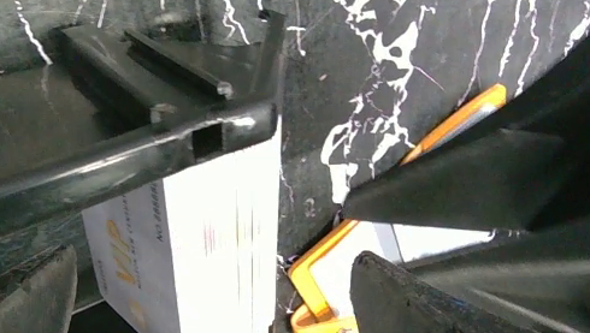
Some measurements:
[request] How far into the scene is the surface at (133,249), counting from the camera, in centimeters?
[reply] Somewhere near 15.3 cm.
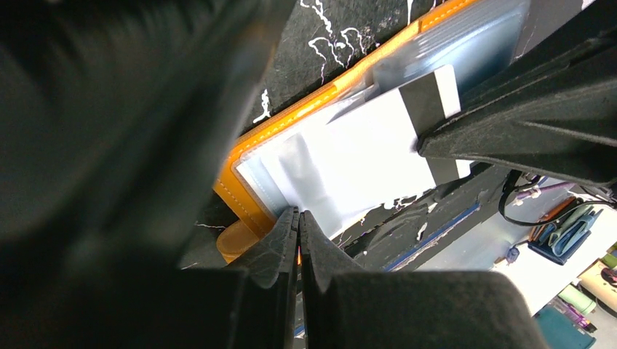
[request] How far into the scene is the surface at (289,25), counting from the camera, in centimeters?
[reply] Somewhere near 9.6 cm.
